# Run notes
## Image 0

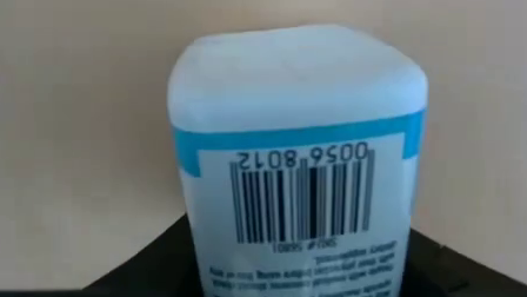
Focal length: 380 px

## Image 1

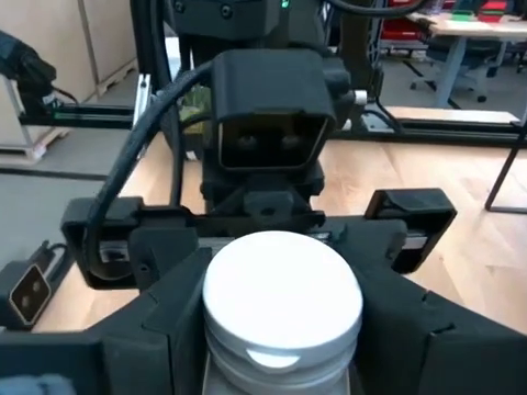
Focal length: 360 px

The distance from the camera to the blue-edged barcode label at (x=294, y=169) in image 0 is 5.8 cm.
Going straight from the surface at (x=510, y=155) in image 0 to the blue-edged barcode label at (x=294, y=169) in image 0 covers 9.6 cm.
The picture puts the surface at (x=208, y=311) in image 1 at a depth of 7.5 cm.
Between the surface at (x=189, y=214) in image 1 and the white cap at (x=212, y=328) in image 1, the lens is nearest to the white cap at (x=212, y=328) in image 1.
